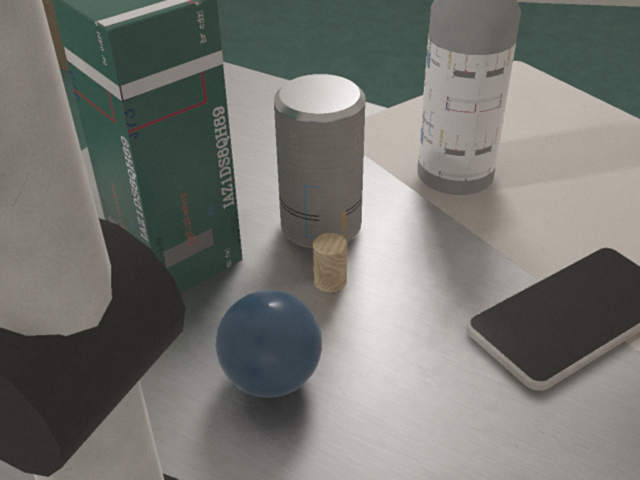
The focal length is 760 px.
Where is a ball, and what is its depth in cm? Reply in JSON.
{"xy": [268, 343], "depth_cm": 44.2}
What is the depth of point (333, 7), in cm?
322.5
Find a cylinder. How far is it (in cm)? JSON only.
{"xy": [330, 262], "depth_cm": 54.0}
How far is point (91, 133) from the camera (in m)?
0.51
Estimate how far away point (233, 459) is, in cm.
44.8
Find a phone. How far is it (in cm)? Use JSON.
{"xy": [563, 319], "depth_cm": 52.3}
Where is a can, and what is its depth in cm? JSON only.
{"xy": [320, 157], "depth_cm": 53.8}
